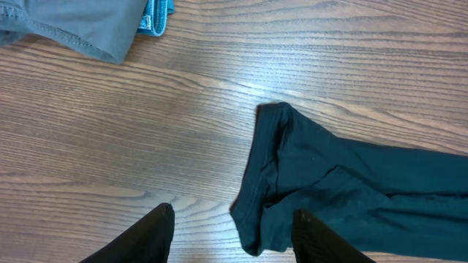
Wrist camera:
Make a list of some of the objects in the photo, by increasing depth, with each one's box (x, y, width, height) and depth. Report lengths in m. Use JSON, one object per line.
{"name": "blue gray cloth", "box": [0, 0, 170, 64], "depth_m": 0.203}
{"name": "bright blue cloth", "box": [137, 0, 38, 37], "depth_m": 0.236}
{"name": "dark green pants", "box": [231, 103, 237, 158], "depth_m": 0.331}

